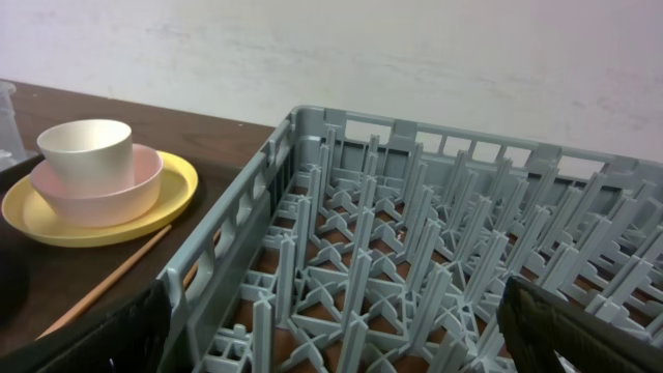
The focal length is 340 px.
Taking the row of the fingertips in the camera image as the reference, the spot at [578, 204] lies above it.
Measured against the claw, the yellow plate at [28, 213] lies left.
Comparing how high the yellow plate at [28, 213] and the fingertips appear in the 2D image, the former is higher.
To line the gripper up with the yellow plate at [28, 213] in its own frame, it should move 12.1 in to the left and 3.8 in down.
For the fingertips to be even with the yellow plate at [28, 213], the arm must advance 8.8 in.
